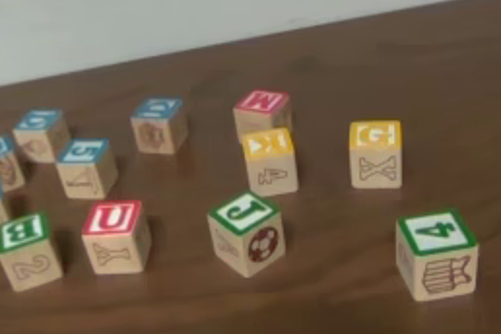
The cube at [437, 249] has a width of 3.5 cm.
